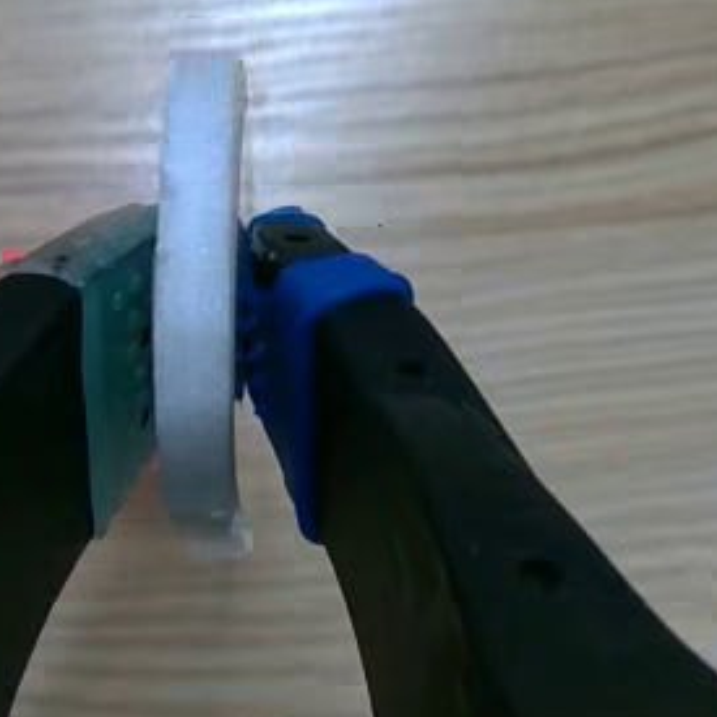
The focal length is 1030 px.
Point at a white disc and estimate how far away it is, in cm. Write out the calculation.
Pixel: (199, 228)
Endpoints: (199, 56), (199, 533)
Apparent size = 533 − 56 = 477 px
Actual size ≈ 5.1 cm
Distance from the camera = focal length × actual size / apparent size = 1030 × 5.1 / 477 = 11.0 cm
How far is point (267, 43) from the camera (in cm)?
20.2
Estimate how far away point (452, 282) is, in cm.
19.4
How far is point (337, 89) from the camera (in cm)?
20.1
